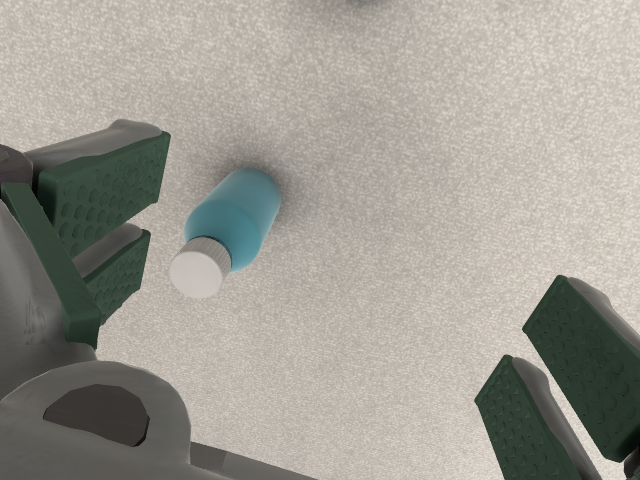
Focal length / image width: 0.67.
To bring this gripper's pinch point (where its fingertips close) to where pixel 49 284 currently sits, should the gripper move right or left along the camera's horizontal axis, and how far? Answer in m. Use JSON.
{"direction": "left", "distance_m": 0.037}

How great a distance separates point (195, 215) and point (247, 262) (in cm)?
3.8

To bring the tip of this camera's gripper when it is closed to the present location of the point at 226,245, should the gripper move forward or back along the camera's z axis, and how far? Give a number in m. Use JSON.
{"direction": "forward", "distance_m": 0.087}

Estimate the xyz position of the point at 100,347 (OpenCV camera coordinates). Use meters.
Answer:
(-0.192, 0.094, 0.379)

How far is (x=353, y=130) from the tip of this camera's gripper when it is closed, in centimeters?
18.2

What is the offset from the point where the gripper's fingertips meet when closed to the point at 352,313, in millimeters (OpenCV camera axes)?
(20, 47, 218)

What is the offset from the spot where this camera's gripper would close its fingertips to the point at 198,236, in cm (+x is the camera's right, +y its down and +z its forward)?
(-6.6, -1.4, 8.6)

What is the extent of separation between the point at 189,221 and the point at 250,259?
39mm

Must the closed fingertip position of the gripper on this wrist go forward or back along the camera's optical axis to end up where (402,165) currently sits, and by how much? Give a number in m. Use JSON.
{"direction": "forward", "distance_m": 0.167}

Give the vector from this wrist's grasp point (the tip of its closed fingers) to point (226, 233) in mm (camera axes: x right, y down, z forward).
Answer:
(-53, -15, 93)

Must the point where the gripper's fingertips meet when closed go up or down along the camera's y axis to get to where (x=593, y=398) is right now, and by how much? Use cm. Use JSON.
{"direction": "down", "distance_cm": 2.3}

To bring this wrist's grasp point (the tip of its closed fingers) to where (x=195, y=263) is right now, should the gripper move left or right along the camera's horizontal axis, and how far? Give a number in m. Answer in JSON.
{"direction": "left", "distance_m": 0.063}

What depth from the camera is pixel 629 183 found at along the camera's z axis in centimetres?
28.9

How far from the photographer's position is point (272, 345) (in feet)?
1.196

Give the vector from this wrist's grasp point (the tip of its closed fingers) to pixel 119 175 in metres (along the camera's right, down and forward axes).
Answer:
(-0.049, -0.026, -0.034)

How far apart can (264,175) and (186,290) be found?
0.115 metres

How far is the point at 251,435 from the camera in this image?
1.341ft

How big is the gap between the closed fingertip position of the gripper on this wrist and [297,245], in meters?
0.198

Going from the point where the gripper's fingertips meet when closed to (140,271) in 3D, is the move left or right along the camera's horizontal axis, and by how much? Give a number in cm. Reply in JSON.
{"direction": "left", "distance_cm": 5.9}

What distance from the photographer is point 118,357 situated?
382 millimetres
